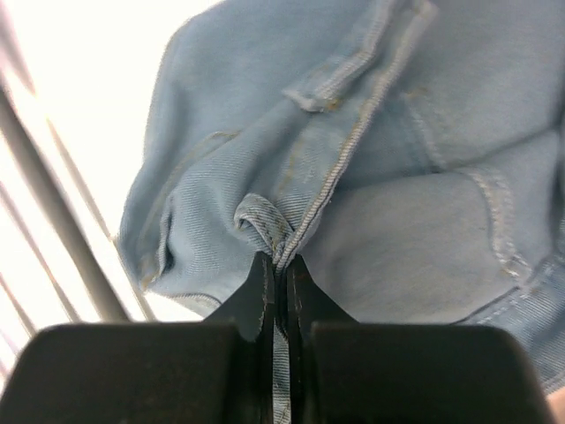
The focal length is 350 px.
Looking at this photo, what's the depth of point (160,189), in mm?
approx. 189mm
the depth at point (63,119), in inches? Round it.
approx. 8in
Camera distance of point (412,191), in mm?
approx. 157mm
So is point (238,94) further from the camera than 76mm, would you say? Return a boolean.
true
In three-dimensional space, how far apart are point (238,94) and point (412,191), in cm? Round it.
approx. 10cm
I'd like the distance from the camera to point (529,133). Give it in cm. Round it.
approx. 16cm
